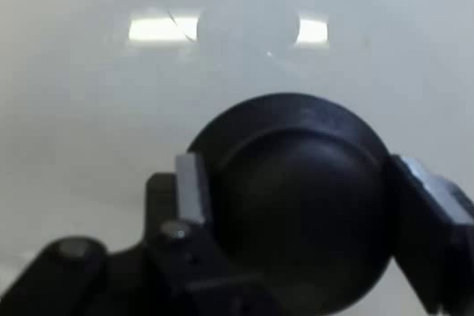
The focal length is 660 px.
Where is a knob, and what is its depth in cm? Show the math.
Position in the image: (300, 203)
Opposite edges: (273, 94), (335, 312)
Span in pixels = sqrt((335 - 273)^2 + (312 - 94)^2) = 227 px
Physical span: about 5.6 cm
Depth = focal length * physical span / span in pixels = 660 * 5.6 / 227 = 16.3 cm
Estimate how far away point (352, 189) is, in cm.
15.5
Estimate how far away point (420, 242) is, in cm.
14.5
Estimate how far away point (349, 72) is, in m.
0.302
